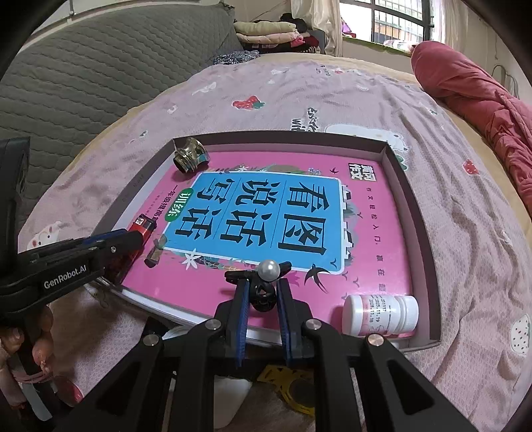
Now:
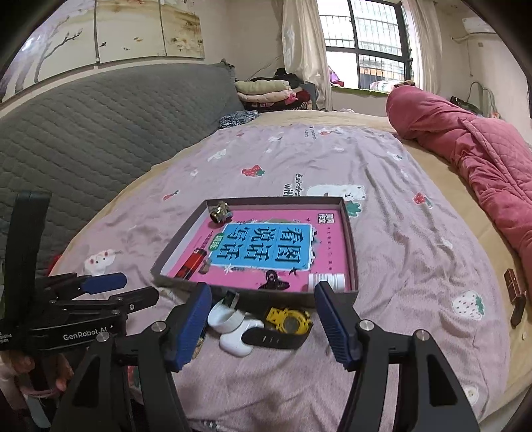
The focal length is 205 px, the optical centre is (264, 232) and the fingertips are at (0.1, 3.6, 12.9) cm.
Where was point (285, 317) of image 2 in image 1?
[293, 380]
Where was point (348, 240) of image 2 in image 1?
[406, 215]
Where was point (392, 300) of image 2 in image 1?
[460, 330]
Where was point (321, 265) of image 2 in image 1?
[365, 262]
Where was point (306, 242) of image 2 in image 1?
[335, 212]
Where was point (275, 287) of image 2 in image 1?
[280, 313]
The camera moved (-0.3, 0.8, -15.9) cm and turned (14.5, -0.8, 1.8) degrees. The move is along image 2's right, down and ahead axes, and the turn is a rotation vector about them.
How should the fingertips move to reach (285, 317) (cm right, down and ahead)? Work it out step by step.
Same point in image 1: (293, 380)
Lens distortion: too large to triangulate
Estimated depth ≈ 23.5 cm
Right of the camera ≈ 2.6 cm
Down from the camera ≈ 10.5 cm
Offset = (right, down, depth) - fingertips = (2.6, 10.5, 23.5) - (0.1, 3.6, 12.9) = (2.5, 6.9, 10.6) cm
Would closing now pinch that exact spot? no
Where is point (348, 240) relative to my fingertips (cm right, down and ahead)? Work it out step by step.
Same point in image 1: (406, 215)
Lens distortion: too large to triangulate
Estimated depth ≈ 30.9 cm
Right of the camera ≈ 13.5 cm
Down from the camera ≈ 1.3 cm
Offset = (right, down, depth) - fingertips = (13.5, 1.3, 30.9) - (0.1, 3.6, 12.9) = (13.4, -2.3, 18.0) cm
Would closing now pinch that exact spot? no
